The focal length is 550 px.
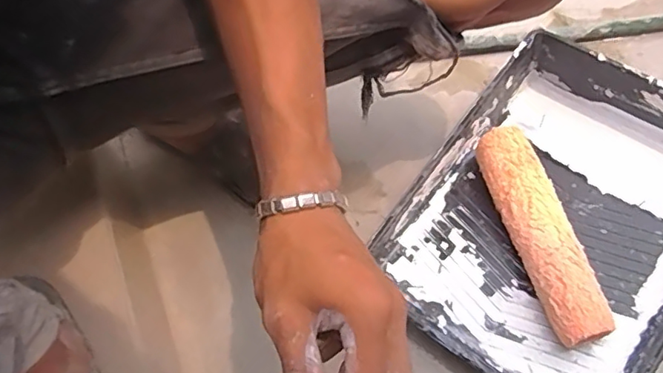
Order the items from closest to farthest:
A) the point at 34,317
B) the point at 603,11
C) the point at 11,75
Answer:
the point at 11,75 → the point at 34,317 → the point at 603,11

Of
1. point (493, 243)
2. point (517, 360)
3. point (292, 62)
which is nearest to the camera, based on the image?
point (292, 62)

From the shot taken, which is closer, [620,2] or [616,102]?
[616,102]

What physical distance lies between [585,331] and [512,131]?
0.213 metres

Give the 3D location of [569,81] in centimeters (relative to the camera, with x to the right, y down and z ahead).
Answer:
(28.2, -12.4, 63.0)

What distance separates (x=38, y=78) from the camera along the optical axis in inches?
14.76

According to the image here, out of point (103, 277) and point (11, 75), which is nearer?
point (11, 75)

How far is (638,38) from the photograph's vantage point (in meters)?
0.670

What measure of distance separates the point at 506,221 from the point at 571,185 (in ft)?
0.332

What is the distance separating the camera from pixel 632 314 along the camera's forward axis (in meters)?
0.493

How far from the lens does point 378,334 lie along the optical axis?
275 millimetres

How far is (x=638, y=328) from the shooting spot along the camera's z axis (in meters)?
0.486

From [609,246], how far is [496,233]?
0.114 meters

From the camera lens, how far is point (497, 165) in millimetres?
547

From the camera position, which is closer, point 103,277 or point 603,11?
point 103,277

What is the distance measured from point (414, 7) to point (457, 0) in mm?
34

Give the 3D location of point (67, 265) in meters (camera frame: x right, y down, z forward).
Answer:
(-0.241, 0.074, 0.537)

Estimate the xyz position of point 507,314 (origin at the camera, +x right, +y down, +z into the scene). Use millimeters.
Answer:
(172, 125, 518)

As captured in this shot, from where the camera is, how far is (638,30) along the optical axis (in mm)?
675

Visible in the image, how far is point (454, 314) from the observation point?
20.81 inches

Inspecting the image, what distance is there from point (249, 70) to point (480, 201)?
0.337m

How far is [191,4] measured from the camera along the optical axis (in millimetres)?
389

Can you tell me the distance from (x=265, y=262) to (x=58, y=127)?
7.89 inches
